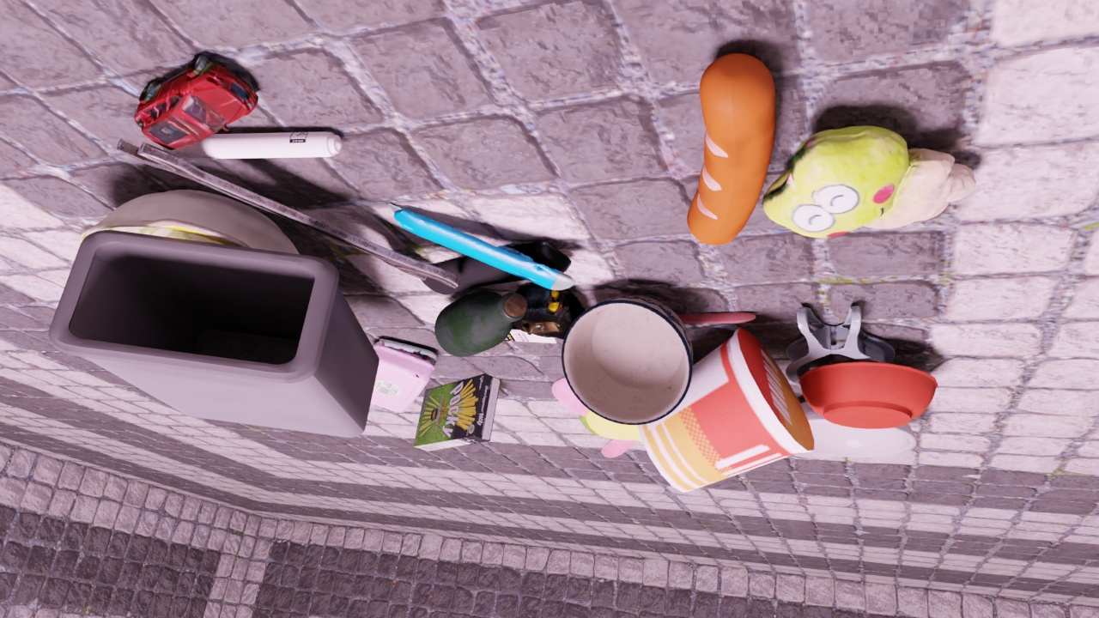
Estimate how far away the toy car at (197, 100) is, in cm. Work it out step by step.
Opposite edges: (142, 132), (248, 71)
Real span ≈ 7.8 cm
Span in pixels = √((248 - 142)² + (132 - 71)²) = 122 px
Focal length ≈ 790 px
Distance from the camera = focal length × real span / span in pixels = 790 × 7.8 / 122 = 50.5 cm
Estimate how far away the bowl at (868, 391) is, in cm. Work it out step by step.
Opposite edges: (801, 391), (935, 391)
Real span ≈ 12.6 cm
Span in pixels = 935 - 801 = 134 px
Distance from the camera = focal length × real span / span in pixels = 790 × 12.6 / 134 = 74.3 cm
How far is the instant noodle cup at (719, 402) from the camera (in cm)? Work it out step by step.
Opposite edges: (652, 462), (789, 383)
Real span ≈ 14.7 cm
Span in pixels = √((789 - 652)² + (462 - 383)²) = 158 px
Distance from the camera = focal length × real span / span in pixels = 790 × 14.7 / 158 = 73.5 cm
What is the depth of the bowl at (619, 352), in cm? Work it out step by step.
Opposite edges: (561, 360), (692, 360)
Real span ≈ 11.8 cm
Span in pixels = 692 - 561 = 131 px
Distance from the camera = focal length × real span / span in pixels = 790 × 11.8 / 131 = 71.2 cm
